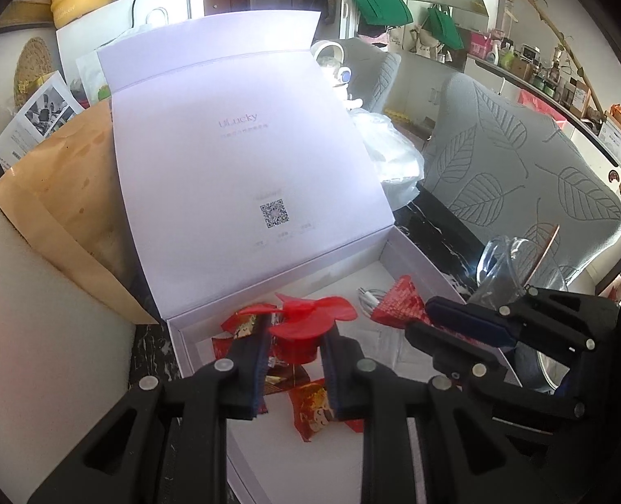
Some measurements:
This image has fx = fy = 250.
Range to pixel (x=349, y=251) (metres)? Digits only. 0.227
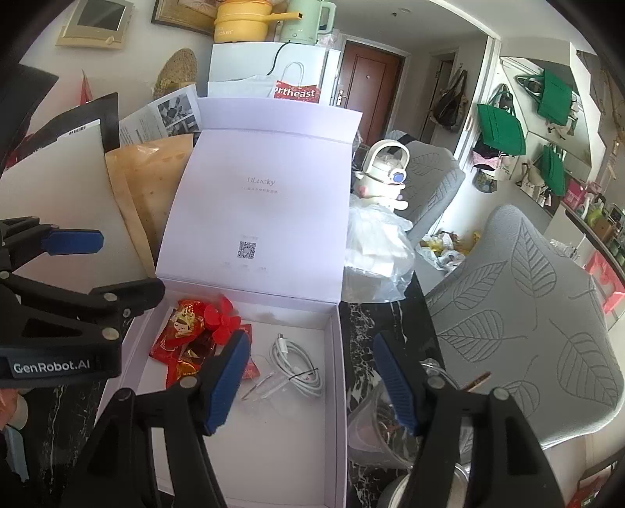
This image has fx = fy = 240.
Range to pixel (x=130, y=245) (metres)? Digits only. 0.270
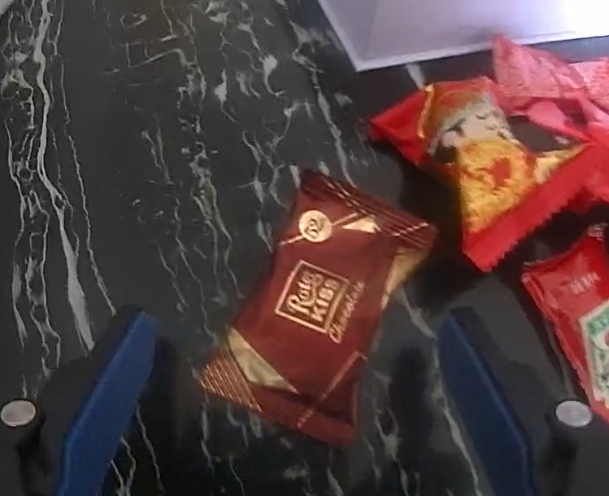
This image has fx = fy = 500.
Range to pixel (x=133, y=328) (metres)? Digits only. 0.104
